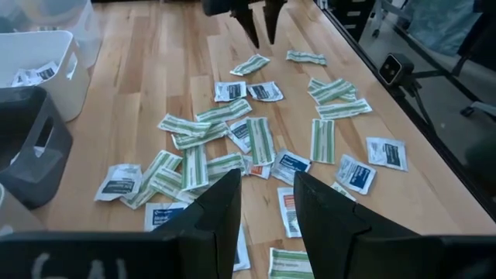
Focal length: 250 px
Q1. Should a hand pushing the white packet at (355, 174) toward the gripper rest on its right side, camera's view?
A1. Yes

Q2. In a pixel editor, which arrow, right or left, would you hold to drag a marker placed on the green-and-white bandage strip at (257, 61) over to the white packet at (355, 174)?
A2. Right

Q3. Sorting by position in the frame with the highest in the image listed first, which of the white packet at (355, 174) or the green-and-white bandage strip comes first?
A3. The green-and-white bandage strip

